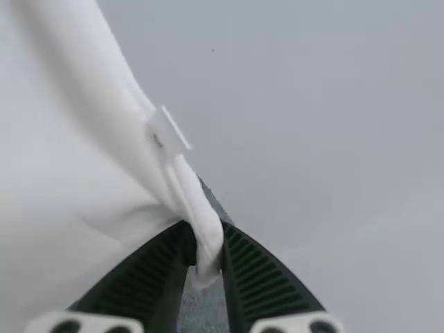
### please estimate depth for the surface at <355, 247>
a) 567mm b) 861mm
a

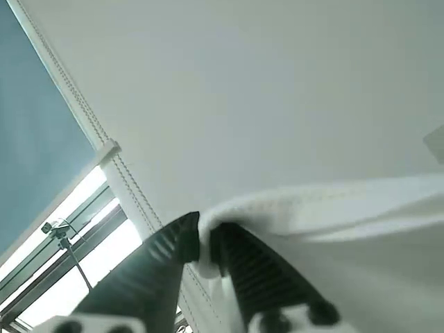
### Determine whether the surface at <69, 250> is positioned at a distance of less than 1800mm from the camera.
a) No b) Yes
b

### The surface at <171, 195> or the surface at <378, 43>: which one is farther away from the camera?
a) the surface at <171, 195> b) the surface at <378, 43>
a

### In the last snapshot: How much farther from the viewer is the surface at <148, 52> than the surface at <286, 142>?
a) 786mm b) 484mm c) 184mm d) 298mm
c

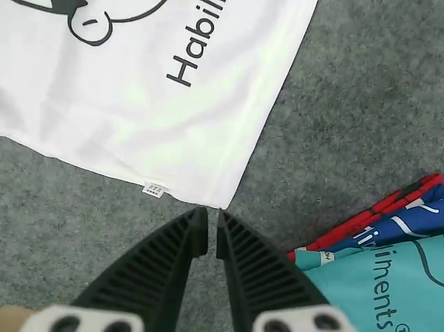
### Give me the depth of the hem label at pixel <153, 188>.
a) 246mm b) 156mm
a

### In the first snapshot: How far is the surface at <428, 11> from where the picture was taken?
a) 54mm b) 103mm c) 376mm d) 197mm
c

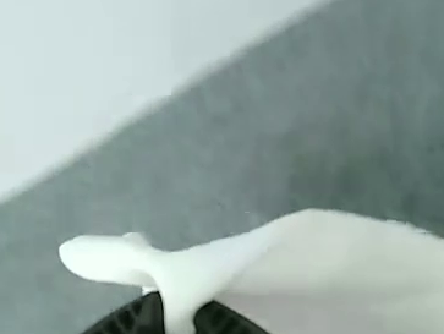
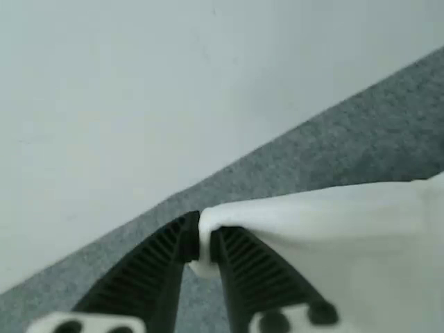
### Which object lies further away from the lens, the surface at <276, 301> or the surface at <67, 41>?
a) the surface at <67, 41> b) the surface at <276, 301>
a

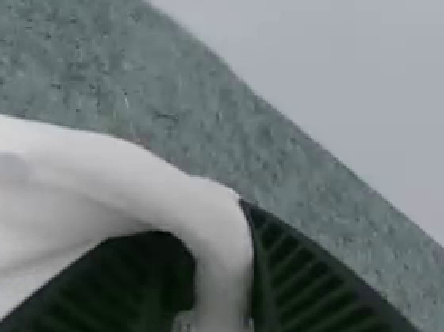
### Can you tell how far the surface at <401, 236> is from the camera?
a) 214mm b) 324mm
b

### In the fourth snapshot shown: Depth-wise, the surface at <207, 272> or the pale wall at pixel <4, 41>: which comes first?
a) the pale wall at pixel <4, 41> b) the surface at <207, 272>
b

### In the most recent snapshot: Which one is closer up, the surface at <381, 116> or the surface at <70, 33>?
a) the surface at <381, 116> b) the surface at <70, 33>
b

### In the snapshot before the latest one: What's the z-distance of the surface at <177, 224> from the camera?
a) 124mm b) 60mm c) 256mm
a

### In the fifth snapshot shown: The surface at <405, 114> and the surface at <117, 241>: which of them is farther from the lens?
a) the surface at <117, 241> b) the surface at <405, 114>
a

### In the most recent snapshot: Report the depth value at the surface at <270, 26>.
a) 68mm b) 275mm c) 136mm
b

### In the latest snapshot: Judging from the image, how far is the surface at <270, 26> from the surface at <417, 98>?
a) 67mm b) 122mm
a

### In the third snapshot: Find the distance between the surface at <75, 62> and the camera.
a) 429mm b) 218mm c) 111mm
b

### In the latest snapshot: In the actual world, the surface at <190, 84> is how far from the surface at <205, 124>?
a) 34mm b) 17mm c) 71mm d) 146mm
b

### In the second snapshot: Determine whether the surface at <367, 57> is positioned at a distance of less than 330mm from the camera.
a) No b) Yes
a

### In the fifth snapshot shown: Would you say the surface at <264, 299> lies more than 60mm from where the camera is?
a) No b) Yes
b

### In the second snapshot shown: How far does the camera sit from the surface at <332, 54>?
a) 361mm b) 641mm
b

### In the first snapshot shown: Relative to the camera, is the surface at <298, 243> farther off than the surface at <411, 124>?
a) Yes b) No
a

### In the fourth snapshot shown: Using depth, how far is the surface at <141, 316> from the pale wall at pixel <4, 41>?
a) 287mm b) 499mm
a

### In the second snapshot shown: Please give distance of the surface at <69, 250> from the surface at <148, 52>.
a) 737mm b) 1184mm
a

